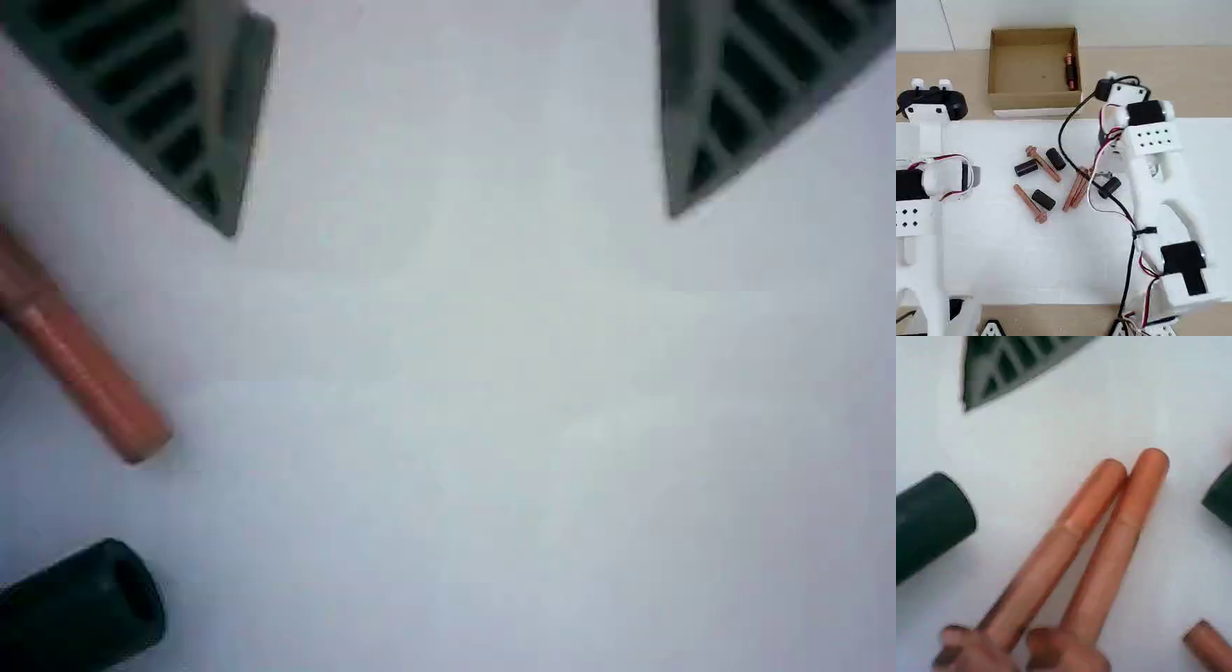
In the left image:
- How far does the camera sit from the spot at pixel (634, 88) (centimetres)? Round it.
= 22
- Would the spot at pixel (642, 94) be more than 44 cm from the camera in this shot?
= no
